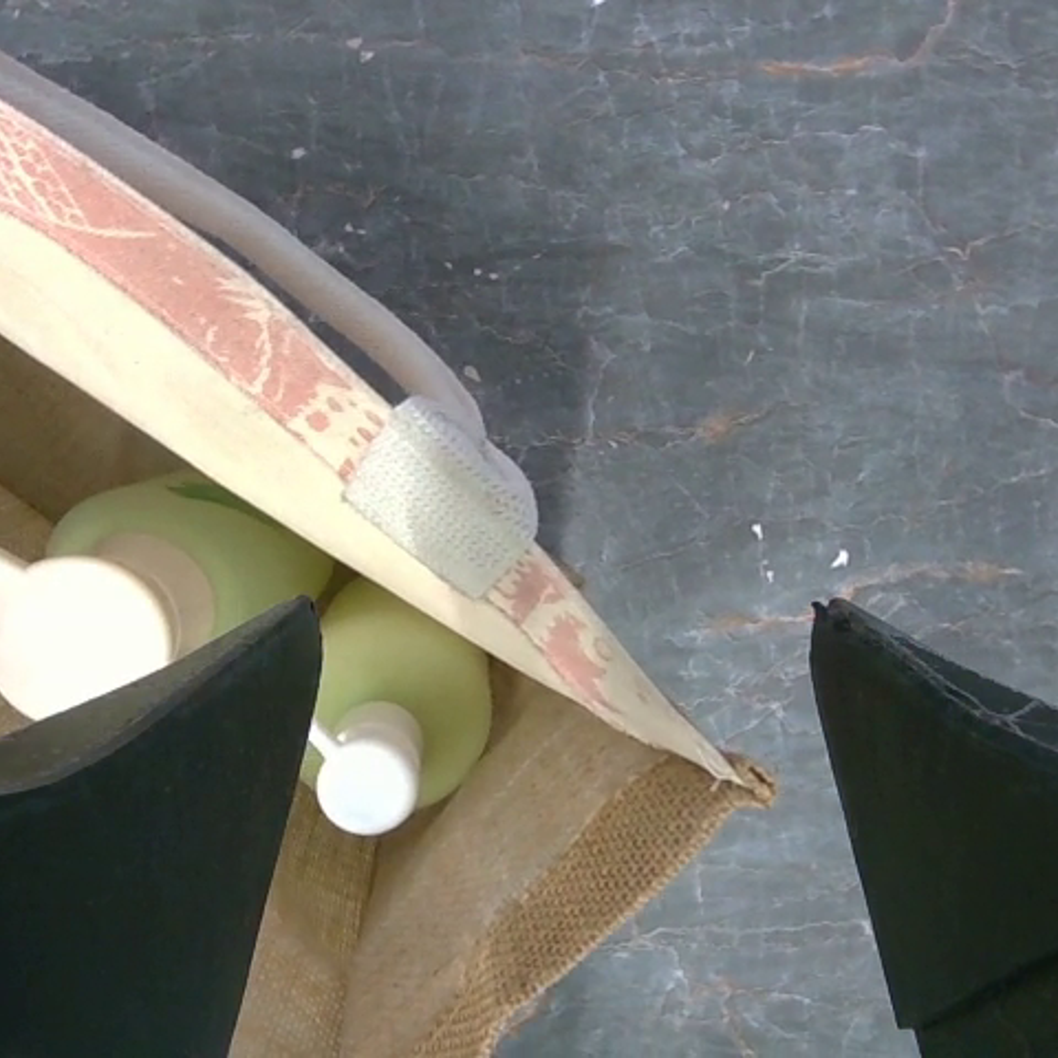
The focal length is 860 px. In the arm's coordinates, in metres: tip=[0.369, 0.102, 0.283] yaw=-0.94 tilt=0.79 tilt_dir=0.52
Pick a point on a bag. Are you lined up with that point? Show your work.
Bag: at (71, 347)
Spot straight below the gripper: (546, 598)
Gap right in the picture: about -0.113 m
Gap up in the picture: about 0.055 m
Picture right, in the arm's axes = (cos(yaw), sin(yaw)) = (cos(-0.94), sin(-0.94)) = (0.590, -0.808)
Picture up, in the arm's axes = (-sin(yaw), cos(yaw)) = (0.808, 0.590)
Move = gap right * picture right + gap up * picture up = -0.113 * (0.590, -0.808) + 0.055 * (0.808, 0.590) = (-0.022, 0.124) m
Target = tip + move = (0.369, 0.102) + (-0.022, 0.124) = (0.347, 0.226) m
Distance to move = sqrt((-0.022)^2 + 0.124^2) = 0.126 m
Lined up (within 0.02 m)? 0.126 >= 0.02, so no
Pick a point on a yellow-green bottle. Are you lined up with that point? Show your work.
Yellow-green bottle: at (400, 737)
Spot straight below the gripper: (546, 598)
Gap right in the picture: about -0.039 m
Gap up in the picture: about -0.060 m
Picture right, in the arm's axes = (cos(yaw), sin(yaw)) = (cos(-0.94), sin(-0.94)) = (0.590, -0.808)
Picture up, in the arm's axes = (-sin(yaw), cos(yaw)) = (0.808, 0.590)
Move = gap right * picture right + gap up * picture up = -0.039 * (0.590, -0.808) + (-0.060) * (0.808, 0.590) = (-0.071, -0.004) m
Target = tip + move = (0.369, 0.102) + (-0.071, -0.004) = (0.298, 0.098) m
Distance to move = sqrt((-0.071)^2 + (-0.004)^2) = 0.071 m
Lined up (within 0.02 m)? 0.071 >= 0.02, so no
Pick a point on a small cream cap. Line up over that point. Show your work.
Small cream cap: at (369, 776)
Spot straight below the gripper: (546, 598)
Gap right in the picture: about -0.047 m
Gap up in the picture: about -0.066 m
Picture right, in the arm's axes = (cos(yaw), sin(yaw)) = (cos(-0.94), sin(-0.94)) = (0.590, -0.808)
Picture up, in the arm's axes = (-sin(yaw), cos(yaw)) = (0.808, 0.590)
Move = gap right * picture right + gap up * picture up = -0.047 * (0.590, -0.808) + (-0.066) * (0.808, 0.590) = (-0.081, -0.001) m
Target = tip + move = (0.369, 0.102) + (-0.081, -0.001) = (0.288, 0.101) m
Distance to move = sqrt((-0.081)^2 + (-0.001)^2) = 0.081 m
Already lined up (within 0.02 m)? 0.081 >= 0.02, so no
